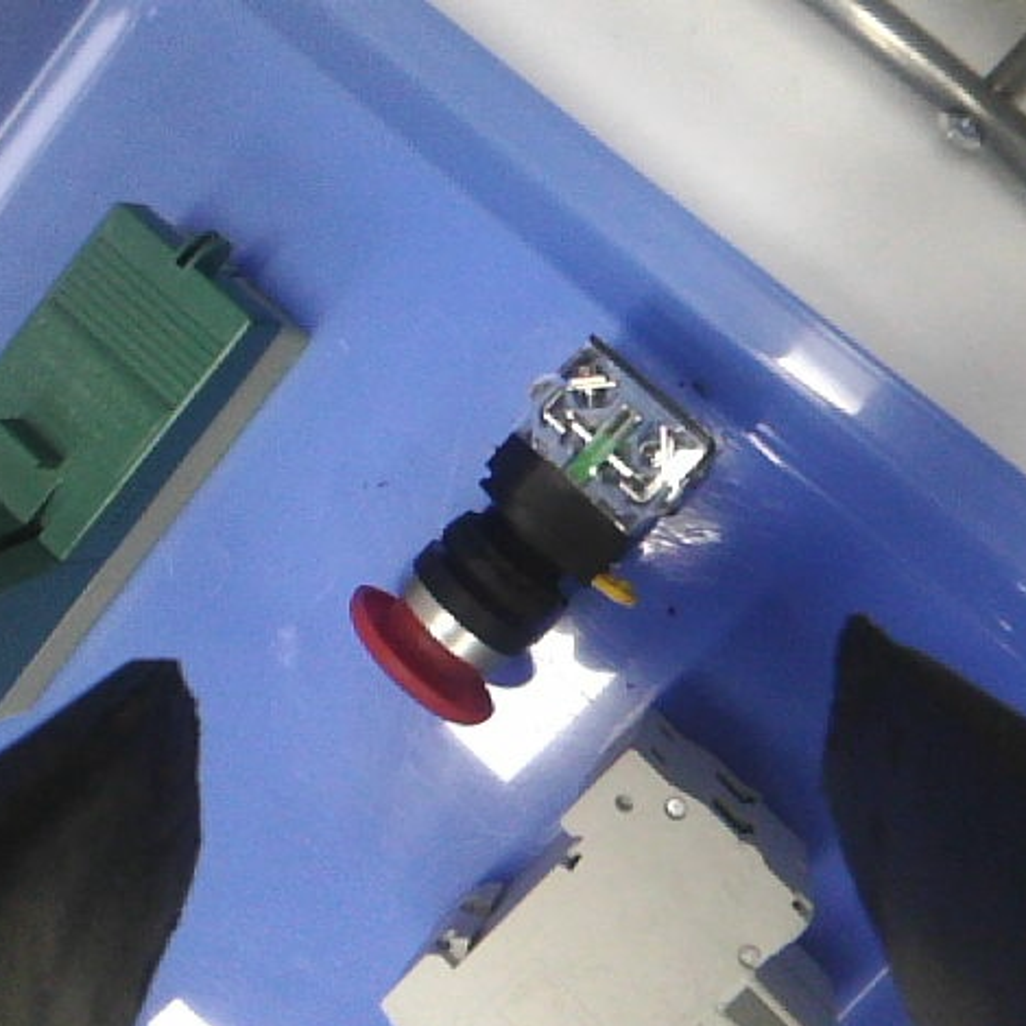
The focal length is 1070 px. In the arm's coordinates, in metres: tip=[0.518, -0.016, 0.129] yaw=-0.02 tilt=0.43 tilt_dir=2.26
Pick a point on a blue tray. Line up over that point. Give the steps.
Blue tray: pixel (378, 284)
Spot straight below the gripper: (648, 625)
Error right in the image ≈ -0.062 m
Error up in the image ≈ 0.071 m
Image right, in the arm's axes = (cos(yaw), sin(yaw)) = (cos(-0.02), sin(-0.02)) = (1.000, -0.020)
Image up, in the arm's axes = (-sin(yaw), cos(yaw)) = (0.020, 1.000)
Move = error right × image right + error up × image up = -0.062 × (1.000, -0.020) + 0.071 × (0.020, 1.000) = (-0.061, 0.072) m
Goal = tip + move = (0.518, -0.016) + (-0.061, 0.072) = (0.457, 0.056) m
Distance to move = √((-0.061)² + 0.072²) = 0.094 m
Lined up already (within 0.02 m)? 0.094 ≥ 0.02, so no
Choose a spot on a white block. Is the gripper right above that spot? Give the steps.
White block: pixel (631, 928)
Spot straight below the gripper: (648, 625)
Error right in the image ≈ 0.004 m
Error up in the image ≈ -0.047 m
Image right, in the arm's axes = (cos(yaw), sin(yaw)) = (cos(-0.02), sin(-0.02)) = (1.000, -0.020)
Image up, in the arm's axes = (-sin(yaw), cos(yaw)) = (0.020, 1.000)
Move = error right × image right + error up × image up = 0.004 × (1.000, -0.020) + (-0.047) × (0.020, 1.000) = (0.003, -0.047) m
Goal = tip + move = (0.518, -0.016) + (0.003, -0.047) = (0.521, -0.063) m
Distance to move = √(0.003² + (-0.047)²) = 0.047 m
Lined up (within 0.02 m)? 0.047 ≥ 0.02, so no
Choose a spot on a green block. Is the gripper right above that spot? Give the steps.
Green block: pixel (29, 514)
Spot straight below the gripper: (648, 625)
Error right in the image ≈ -0.121 m
Error up in the image ≈ 0.019 m
Image right, in the arm's axes = (cos(yaw), sin(yaw)) = (cos(-0.02), sin(-0.02)) = (1.000, -0.020)
Image up, in the arm's axes = (-sin(yaw), cos(yaw)) = (0.020, 1.000)
Move = error right × image right + error up × image up = -0.121 × (1.000, -0.020) + 0.019 × (0.020, 1.000) = (-0.121, 0.021) m
Goal = tip + move = (0.518, -0.016) + (-0.121, 0.021) = (0.397, 0.005) m
Distance to move = √((-0.121)² + 0.021²) = 0.123 m
Lined up (within 0.02 m)? 0.123 ≥ 0.02, so no
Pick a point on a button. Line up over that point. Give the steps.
Button: pixel (518, 559)
Spot straight below the gripper: (648, 625)
Error right in the image ≈ -0.021 m
Error up in the image ≈ 0.015 m
Image right, in the arm's axes = (cos(yaw), sin(yaw)) = (cos(-0.02), sin(-0.02)) = (1.000, -0.020)
Image up, in the arm's axes = (-sin(yaw), cos(yaw)) = (0.020, 1.000)
Move = error right × image right + error up × image up = -0.021 × (1.000, -0.020) + 0.015 × (0.020, 1.000) = (-0.021, 0.015) m
Goal = tip + move = (0.518, -0.016) + (-0.021, 0.015) = (0.497, -0.001) m
Distance to move = √((-0.021)² + 0.015²) = 0.026 m
Lined up already (within 0.02 m)? 0.026 ≥ 0.02, so no
